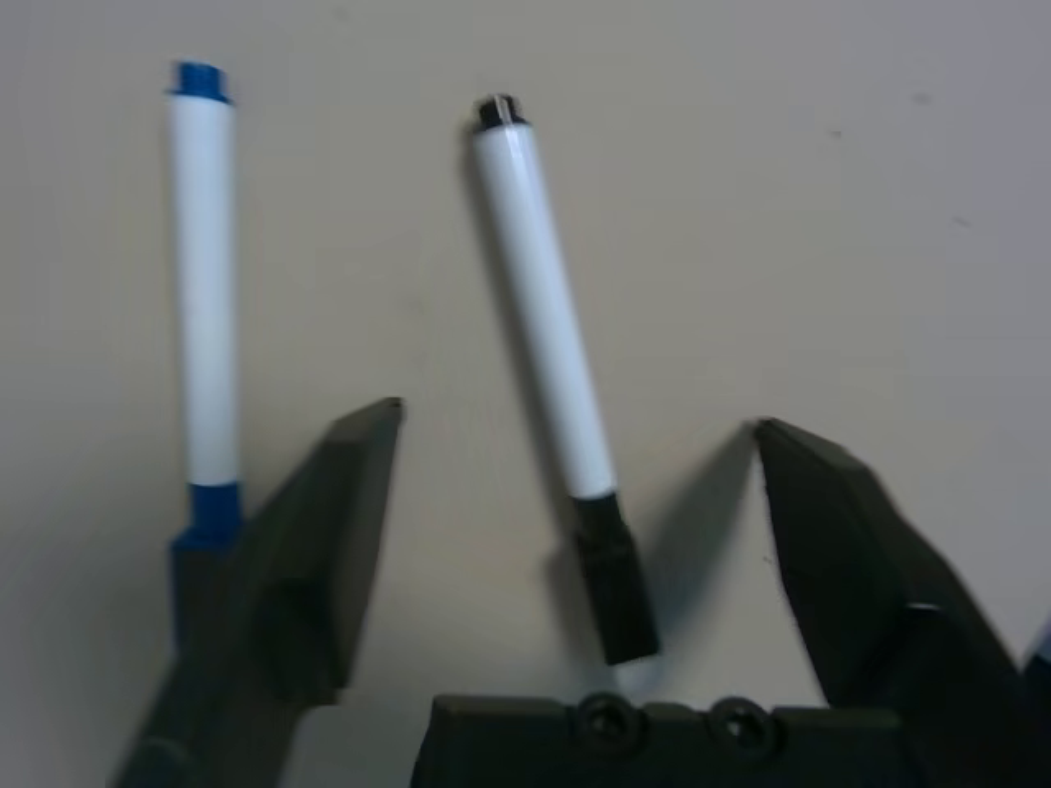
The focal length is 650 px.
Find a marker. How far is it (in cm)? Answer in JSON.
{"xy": [504, 140], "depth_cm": 11.7}
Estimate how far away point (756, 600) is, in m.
0.142
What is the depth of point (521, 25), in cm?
11.6
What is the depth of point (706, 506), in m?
0.138
